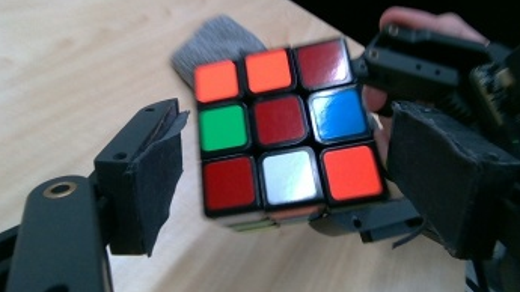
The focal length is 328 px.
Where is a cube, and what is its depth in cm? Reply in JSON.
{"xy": [280, 133], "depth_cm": 12.7}
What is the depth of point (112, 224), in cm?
7.2
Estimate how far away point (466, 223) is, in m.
0.07
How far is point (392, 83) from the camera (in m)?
0.16
